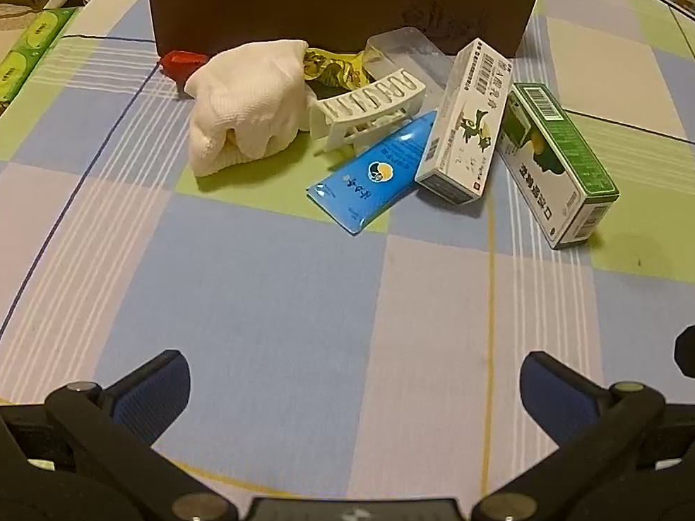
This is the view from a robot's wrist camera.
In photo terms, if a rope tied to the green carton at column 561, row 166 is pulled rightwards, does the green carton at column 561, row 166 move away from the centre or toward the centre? Away from the centre
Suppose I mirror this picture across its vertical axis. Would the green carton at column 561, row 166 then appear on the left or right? Left
